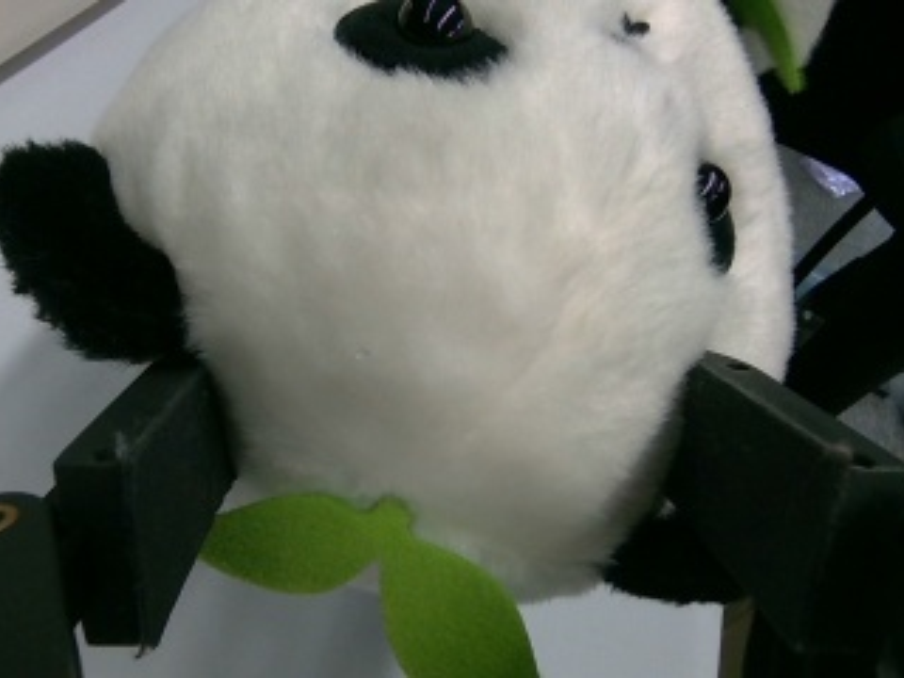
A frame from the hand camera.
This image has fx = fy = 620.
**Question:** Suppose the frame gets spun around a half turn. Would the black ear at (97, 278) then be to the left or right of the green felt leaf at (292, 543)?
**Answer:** Right.

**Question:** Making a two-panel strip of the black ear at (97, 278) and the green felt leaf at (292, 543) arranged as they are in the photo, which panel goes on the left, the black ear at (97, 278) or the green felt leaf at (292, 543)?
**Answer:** The black ear.

